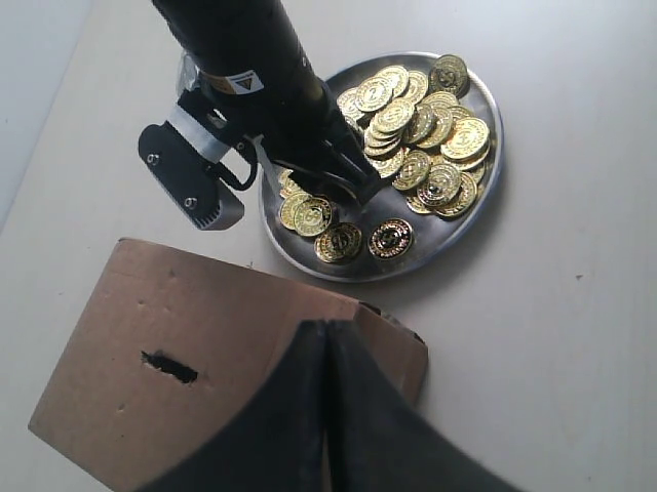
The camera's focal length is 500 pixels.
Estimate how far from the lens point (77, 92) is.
roughly 66 centimeters

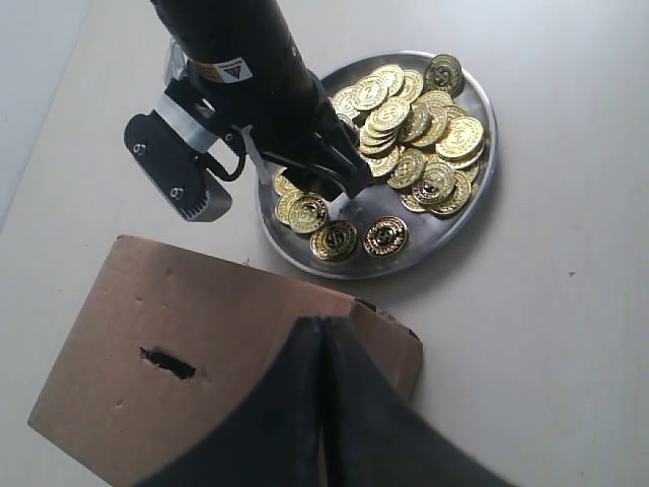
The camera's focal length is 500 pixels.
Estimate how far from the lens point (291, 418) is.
roughly 7 centimeters

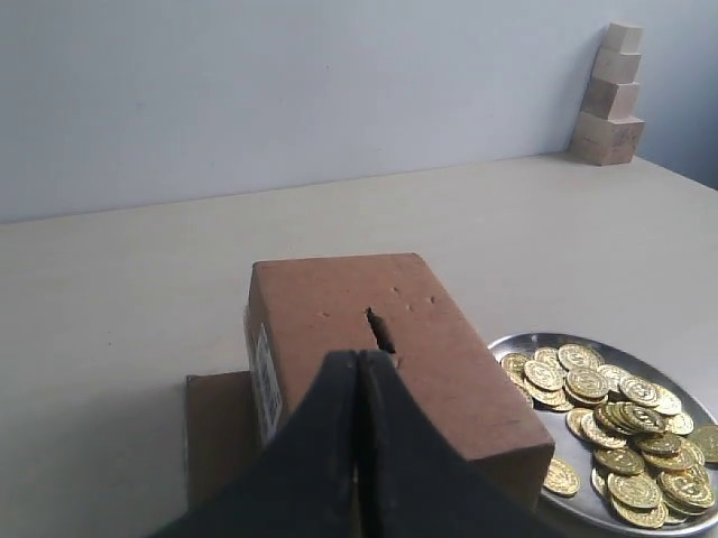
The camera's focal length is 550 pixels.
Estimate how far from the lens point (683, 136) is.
roughly 120 centimeters

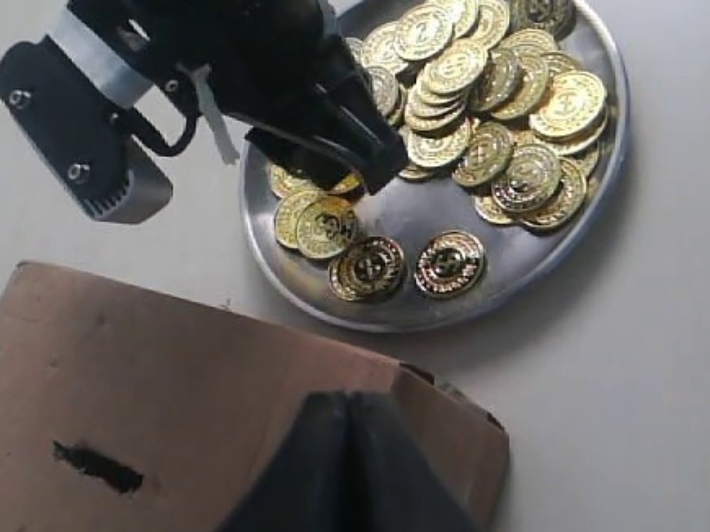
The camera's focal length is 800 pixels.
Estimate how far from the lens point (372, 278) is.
roughly 38 centimeters

